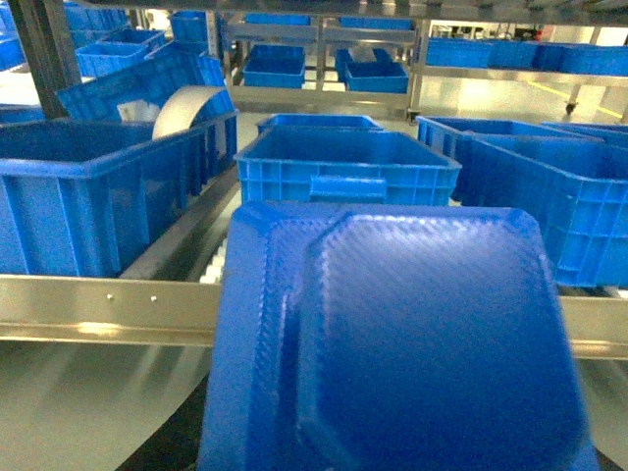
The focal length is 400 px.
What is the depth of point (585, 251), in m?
0.553
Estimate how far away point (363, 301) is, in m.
0.063
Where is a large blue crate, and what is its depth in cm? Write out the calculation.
Location: (410, 174)
Edges: (237, 163), (459, 167)
Apparent size = √((459 − 237)² + (167 − 163)²) = 222 px
Actual size ≈ 30.0 cm
Depth = focal length × actual size / apparent size = 400 × 30.0 / 222 = 54.1 cm
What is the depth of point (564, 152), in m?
0.909
